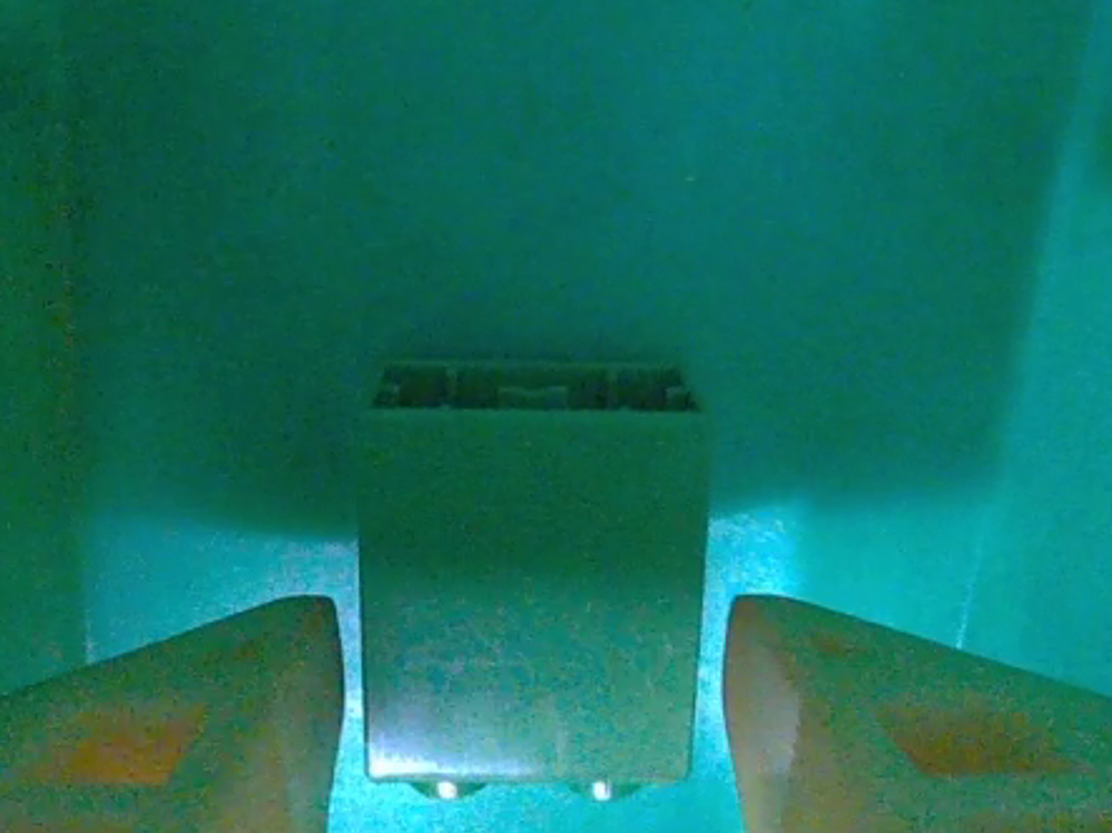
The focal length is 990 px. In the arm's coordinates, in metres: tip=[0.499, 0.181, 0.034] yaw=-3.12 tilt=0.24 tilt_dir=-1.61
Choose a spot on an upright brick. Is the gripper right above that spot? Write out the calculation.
Upright brick: at (528, 548)
Spot straight below the gripper: (532, 645)
Gap right in the picture ~ 0.000 m
Gap up in the picture ~ 0.011 m
Picture right, in the arm's axes = (cos(yaw), sin(yaw)) = (cos(-3.12), sin(-3.12)) = (-1.000, -0.022)
Picture up, in the arm's axes = (-sin(yaw), cos(yaw)) = (0.022, -1.000)
Move = gap right * picture right + gap up * picture up = 0.000 * (-1.000, -0.022) + 0.011 * (0.022, -1.000) = (0.000, -0.011) m
Goal = tip + move = (0.499, 0.181) + (0.000, -0.011) = (0.499, 0.170) m
Length of the move = sqrt(0.000**2 + (-0.011)**2) = 0.011 m
Lined up (within 0.02 m)? 0.011 < 0.02, so yes
